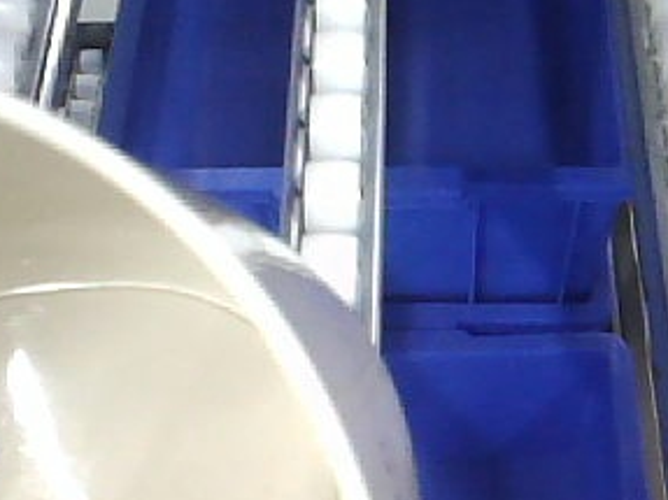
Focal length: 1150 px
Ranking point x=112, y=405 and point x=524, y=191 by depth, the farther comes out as point x=524, y=191.
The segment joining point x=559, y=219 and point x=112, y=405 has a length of 0.610 m.
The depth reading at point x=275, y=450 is 0.174 m.
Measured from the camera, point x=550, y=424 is 0.881 m away.
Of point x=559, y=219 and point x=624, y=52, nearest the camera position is point x=624, y=52.
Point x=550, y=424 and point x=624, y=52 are 0.420 m apart.
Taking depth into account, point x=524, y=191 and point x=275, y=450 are 0.579 m apart.
